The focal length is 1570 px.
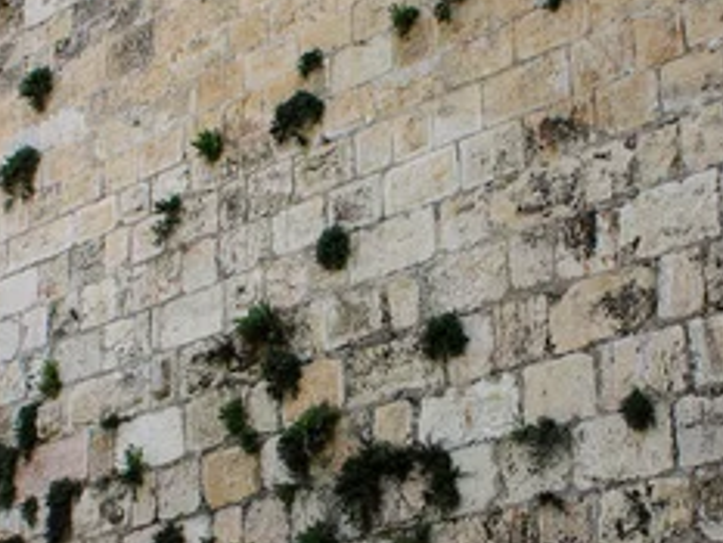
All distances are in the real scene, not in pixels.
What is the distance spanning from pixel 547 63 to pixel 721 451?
220 centimetres

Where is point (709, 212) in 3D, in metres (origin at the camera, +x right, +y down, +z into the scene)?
(1.51, -0.25, 6.78)

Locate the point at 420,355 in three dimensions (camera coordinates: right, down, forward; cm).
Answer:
(28, 40, 746)

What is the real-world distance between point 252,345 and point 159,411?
689 millimetres

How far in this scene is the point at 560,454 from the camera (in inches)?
268

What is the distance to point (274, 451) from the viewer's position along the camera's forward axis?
7826mm

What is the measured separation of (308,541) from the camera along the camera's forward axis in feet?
24.3

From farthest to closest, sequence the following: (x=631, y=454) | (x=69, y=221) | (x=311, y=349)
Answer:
1. (x=69, y=221)
2. (x=311, y=349)
3. (x=631, y=454)

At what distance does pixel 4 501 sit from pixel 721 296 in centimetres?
441

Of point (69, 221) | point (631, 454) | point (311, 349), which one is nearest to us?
point (631, 454)

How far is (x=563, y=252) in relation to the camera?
7.16 metres

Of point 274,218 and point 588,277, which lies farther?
point 274,218

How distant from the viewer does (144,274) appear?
29.1ft

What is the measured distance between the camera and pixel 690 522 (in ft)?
20.8

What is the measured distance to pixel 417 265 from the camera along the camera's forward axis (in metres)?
7.67

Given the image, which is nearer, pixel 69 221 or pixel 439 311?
pixel 439 311

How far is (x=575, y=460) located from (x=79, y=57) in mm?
4623

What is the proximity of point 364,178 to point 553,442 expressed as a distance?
193 cm

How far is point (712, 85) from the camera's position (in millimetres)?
6988

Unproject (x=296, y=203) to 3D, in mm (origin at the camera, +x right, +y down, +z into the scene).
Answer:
(-341, -355, 8337)

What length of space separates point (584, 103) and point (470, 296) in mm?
1045

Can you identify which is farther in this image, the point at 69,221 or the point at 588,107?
the point at 69,221

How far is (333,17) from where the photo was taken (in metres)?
8.59
